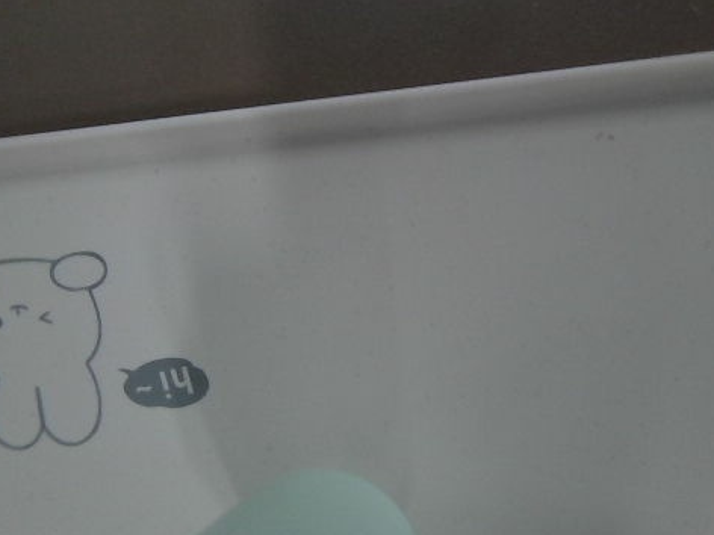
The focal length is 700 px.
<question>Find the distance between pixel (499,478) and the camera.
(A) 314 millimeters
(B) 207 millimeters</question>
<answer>B</answer>
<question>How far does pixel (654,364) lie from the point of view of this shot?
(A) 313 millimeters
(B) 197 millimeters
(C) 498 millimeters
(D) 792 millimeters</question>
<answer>B</answer>
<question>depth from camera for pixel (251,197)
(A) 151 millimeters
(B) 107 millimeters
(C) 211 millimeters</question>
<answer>C</answer>
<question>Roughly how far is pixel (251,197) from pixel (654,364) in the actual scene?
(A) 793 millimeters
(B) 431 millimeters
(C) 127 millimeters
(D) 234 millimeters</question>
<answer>C</answer>
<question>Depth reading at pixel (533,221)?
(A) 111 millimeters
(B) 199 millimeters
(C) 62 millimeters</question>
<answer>B</answer>
